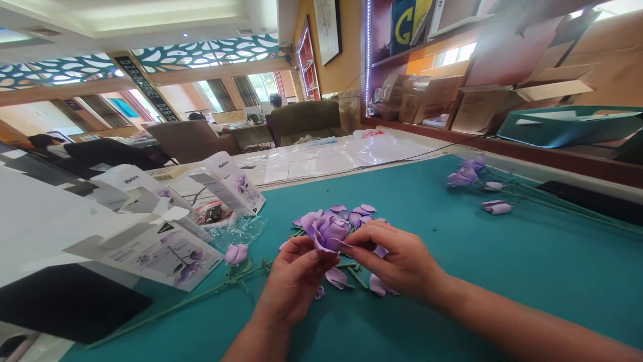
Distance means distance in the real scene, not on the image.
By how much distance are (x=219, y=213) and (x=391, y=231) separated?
513 mm

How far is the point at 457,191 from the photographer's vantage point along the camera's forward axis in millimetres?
478

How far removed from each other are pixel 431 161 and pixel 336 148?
52.5cm

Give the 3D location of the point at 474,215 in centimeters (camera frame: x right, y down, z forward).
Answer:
(37.2, 10.8, 38.0)

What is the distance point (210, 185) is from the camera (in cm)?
38.4

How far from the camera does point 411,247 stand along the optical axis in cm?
15.6

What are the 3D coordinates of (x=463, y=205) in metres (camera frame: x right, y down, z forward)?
(0.382, 0.084, 0.421)

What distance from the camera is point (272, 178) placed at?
70.7 cm

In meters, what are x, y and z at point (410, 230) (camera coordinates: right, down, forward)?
(0.209, 0.149, 0.365)

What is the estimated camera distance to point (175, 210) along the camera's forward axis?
0.273 metres

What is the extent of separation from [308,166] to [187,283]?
66.1 cm

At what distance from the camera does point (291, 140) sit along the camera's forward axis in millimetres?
1783

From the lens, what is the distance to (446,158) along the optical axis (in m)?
0.672

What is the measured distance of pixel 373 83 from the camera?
123.9 centimetres

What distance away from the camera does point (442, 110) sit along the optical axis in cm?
86.7

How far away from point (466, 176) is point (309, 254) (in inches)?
19.15
